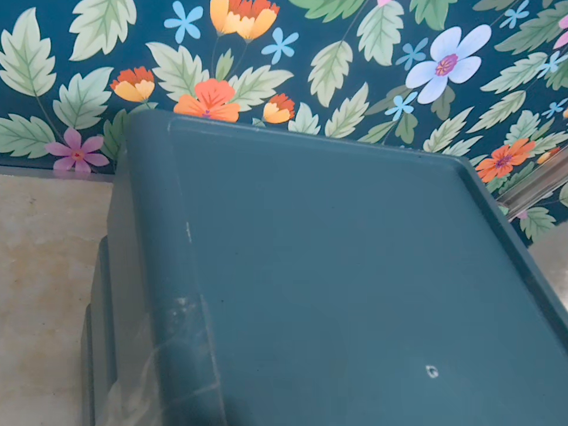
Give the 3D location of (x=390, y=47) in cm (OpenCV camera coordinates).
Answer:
(10.2, -15.4, 43.3)

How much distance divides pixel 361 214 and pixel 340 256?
27mm

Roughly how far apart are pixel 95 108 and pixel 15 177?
0.095m

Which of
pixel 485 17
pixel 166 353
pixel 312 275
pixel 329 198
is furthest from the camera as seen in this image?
pixel 485 17

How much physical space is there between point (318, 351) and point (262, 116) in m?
0.350

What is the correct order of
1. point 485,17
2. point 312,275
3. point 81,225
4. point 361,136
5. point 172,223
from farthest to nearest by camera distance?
point 361,136 > point 485,17 > point 81,225 > point 312,275 > point 172,223

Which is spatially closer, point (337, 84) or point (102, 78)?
point (102, 78)

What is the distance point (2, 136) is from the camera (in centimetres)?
33.6

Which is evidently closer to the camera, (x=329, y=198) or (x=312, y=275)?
(x=312, y=275)

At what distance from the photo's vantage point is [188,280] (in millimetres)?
107

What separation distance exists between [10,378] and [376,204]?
0.257 m

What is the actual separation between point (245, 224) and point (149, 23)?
25.6cm

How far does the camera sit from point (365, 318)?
0.465 feet

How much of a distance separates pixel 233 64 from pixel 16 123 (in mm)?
208

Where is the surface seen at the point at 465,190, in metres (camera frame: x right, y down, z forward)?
(0.092, -0.010, 0.225)

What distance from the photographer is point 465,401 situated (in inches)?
5.61

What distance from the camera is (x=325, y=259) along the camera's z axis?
14.9 centimetres

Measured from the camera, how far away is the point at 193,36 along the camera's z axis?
1.138ft

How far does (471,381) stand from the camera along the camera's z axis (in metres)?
0.150

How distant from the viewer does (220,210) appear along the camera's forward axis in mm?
138

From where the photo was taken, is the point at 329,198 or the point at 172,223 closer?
the point at 172,223

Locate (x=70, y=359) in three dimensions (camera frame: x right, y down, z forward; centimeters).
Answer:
(-15.8, 10.2, 26.3)

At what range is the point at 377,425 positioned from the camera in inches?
4.74
